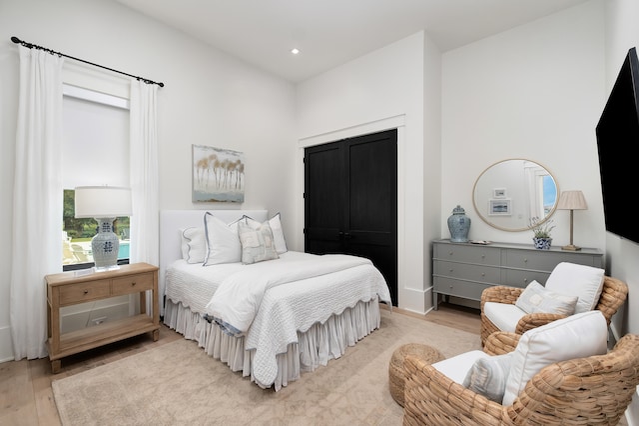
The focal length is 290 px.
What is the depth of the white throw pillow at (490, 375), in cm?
112.4
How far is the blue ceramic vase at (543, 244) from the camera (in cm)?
299.8
